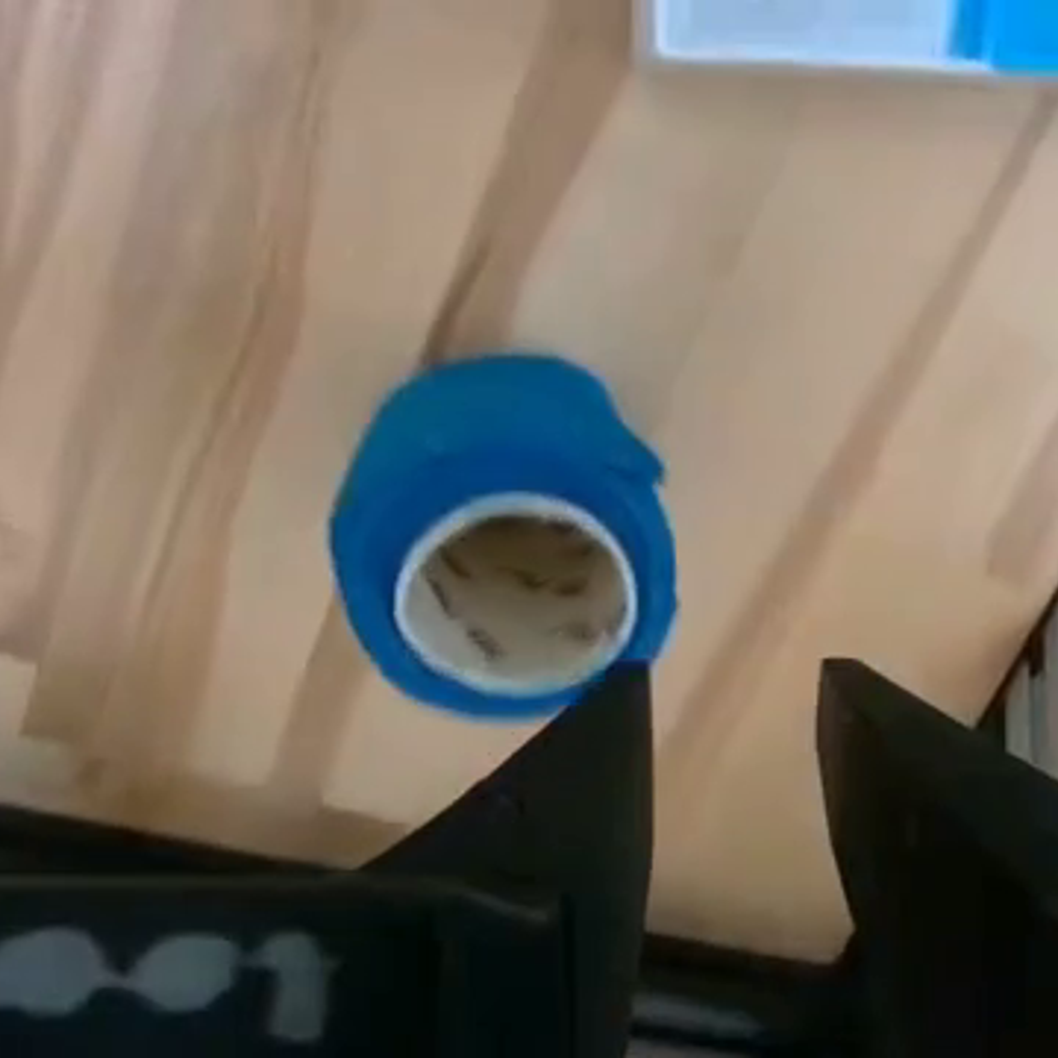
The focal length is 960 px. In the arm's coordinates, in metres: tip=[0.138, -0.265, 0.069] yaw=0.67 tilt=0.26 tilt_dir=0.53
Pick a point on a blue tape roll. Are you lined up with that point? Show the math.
Blue tape roll: at (498, 427)
Going straight down, the gripper lands at: (673, 591)
Gap right in the picture ≈ -0.022 m
Gap up in the picture ≈ 0.022 m
Picture right, in the arm's axes = (cos(yaw), sin(yaw)) = (cos(0.67), sin(0.67)) = (0.784, 0.621)
Picture up, in the arm's axes = (-sin(yaw), cos(yaw)) = (-0.621, 0.784)
Move = gap right · picture right + gap up · picture up = -0.022 · (0.784, 0.621) + 0.022 · (-0.621, 0.784) = (-0.031, 0.004) m
Goal = tip + move = (0.138, -0.265) + (-0.031, 0.004) = (0.107, -0.261) m
Distance to move = √((-0.031)² + 0.004²) = 0.031 m
Lined up (within 0.02 m)? 0.031 ≥ 0.02, so no
